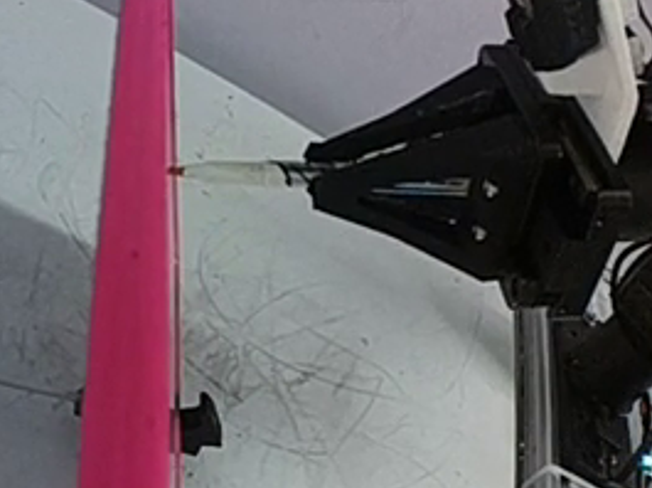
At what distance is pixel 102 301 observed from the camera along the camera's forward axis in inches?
2.77

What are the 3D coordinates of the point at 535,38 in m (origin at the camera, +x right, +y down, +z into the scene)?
(0.069, -0.065, 0.261)

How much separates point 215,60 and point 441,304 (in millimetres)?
305

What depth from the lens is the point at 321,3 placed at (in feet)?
2.33

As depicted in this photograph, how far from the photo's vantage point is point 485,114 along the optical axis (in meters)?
0.31

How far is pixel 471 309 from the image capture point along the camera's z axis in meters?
0.67

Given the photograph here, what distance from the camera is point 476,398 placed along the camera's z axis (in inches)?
22.92

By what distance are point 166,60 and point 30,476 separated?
302 millimetres

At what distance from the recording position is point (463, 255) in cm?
31.8

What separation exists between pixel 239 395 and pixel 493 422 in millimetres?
204

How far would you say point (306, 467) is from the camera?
0.45 meters

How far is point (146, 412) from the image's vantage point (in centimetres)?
6.4

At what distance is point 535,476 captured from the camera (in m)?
0.54

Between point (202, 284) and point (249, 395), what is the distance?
0.08 metres

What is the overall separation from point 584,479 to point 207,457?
28.3 cm

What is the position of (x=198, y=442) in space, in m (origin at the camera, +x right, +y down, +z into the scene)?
(-0.061, 0.097, 0.401)

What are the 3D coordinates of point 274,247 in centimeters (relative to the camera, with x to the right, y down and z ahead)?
(-3.6, 0.3, 58.0)
